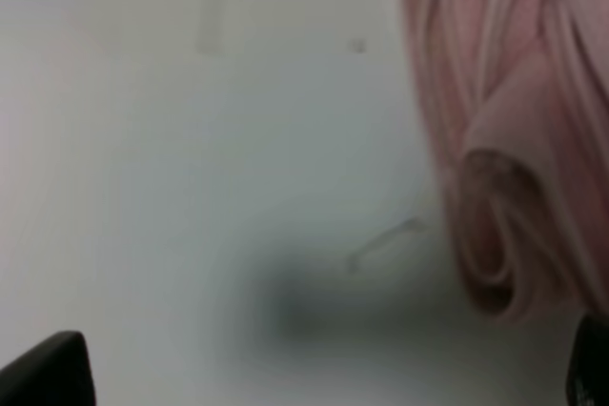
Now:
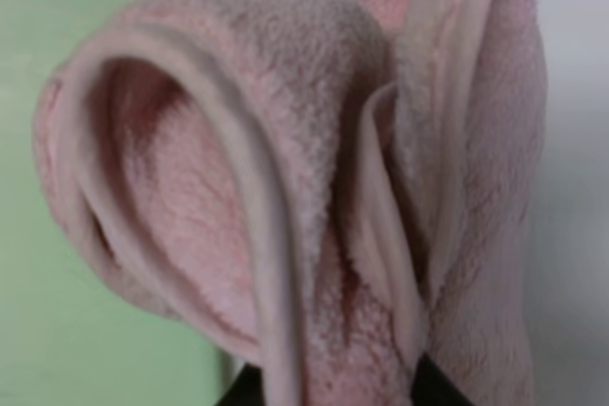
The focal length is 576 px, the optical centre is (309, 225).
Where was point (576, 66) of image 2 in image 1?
out of view
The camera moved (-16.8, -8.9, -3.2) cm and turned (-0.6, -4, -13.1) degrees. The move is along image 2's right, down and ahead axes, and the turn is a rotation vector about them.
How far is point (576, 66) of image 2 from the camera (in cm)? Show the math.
Match in image 1: out of view, so can't triangulate
Estimated depth ~ 23.4 cm
